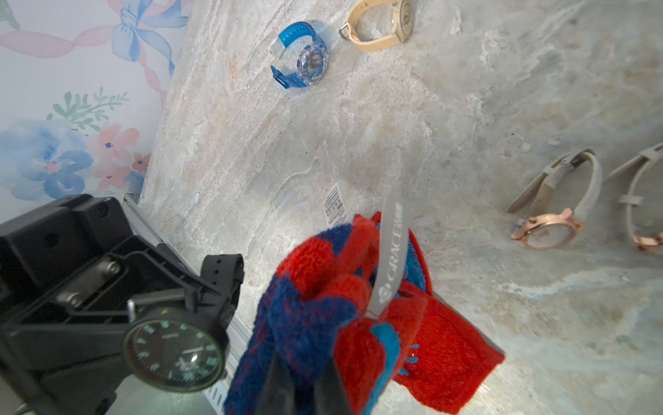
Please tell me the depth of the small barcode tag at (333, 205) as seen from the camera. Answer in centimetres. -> It's 28.9 cm away.
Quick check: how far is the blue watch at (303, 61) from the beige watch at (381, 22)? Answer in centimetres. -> Just about 9.2 cm.
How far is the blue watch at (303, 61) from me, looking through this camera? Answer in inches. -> 11.1 in from the camera.
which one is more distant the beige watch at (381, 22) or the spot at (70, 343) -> My answer is the beige watch at (381, 22).
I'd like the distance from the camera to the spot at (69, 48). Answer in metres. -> 0.416 m from the camera.
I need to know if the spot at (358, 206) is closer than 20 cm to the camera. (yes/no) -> No.
